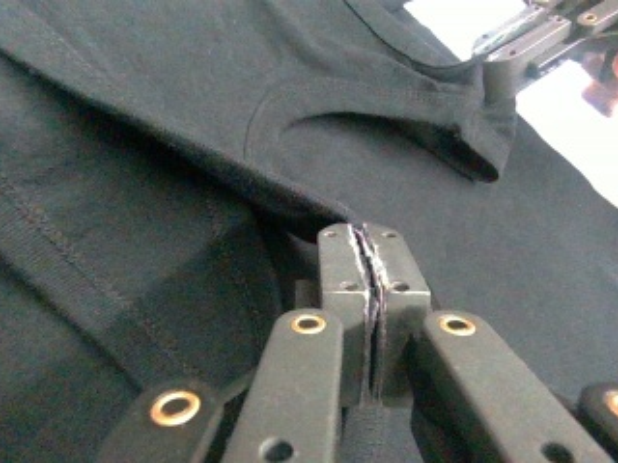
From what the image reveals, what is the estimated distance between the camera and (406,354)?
0.081 meters

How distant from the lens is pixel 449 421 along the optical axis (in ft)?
0.199

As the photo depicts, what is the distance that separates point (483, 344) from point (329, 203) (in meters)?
0.074

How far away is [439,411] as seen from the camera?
64 mm

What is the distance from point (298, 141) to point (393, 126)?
63 mm

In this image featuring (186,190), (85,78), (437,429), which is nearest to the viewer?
(437,429)

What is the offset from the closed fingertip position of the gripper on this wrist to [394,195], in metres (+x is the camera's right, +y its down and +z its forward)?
(0.030, -0.025, 0.091)

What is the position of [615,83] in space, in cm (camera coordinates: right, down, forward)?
(17.5, -8.5, 23.4)

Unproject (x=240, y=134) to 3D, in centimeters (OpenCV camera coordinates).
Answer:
(-2.9, -4.1, 17.8)

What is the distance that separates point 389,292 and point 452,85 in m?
0.187

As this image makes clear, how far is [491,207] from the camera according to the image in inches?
9.16

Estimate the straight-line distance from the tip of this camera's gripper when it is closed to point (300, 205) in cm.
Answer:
3.1

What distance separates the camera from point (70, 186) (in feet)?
0.368

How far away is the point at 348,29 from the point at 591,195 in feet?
0.694

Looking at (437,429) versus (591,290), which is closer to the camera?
(437,429)

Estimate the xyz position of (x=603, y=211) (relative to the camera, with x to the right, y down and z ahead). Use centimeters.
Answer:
(21.3, -1.5, 29.5)

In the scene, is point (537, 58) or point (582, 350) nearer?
point (537, 58)

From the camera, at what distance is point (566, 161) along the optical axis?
30.5 centimetres

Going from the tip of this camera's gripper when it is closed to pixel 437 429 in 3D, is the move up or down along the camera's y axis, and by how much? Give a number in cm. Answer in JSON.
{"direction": "down", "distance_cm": 2.4}

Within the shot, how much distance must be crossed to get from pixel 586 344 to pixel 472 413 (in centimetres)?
20.7

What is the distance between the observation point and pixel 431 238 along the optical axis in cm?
20.2

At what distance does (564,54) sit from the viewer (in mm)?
188

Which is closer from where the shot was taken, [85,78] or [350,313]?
[350,313]

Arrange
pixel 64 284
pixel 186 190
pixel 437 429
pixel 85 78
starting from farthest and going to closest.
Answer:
pixel 186 190 → pixel 85 78 → pixel 64 284 → pixel 437 429

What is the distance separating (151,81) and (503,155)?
18.8cm

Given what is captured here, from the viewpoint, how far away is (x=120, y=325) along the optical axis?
0.099m

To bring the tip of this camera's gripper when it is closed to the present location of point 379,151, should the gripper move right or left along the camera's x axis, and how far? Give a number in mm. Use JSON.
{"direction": "right", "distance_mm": 24}
